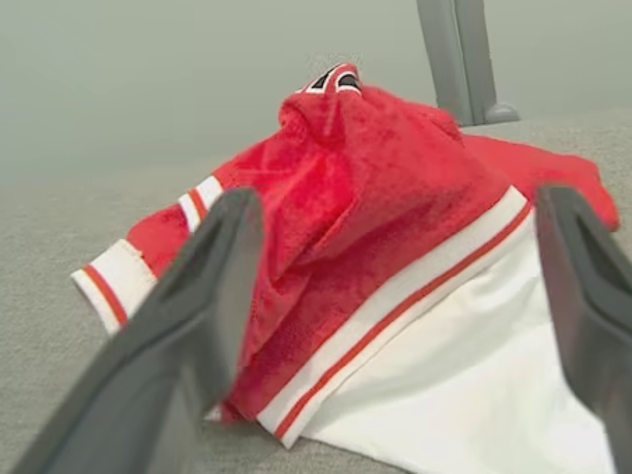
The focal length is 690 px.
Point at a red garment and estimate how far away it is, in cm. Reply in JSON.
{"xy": [395, 204], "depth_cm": 25.7}
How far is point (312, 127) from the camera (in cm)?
29.3
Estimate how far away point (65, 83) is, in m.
0.90
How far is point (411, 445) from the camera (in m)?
0.25
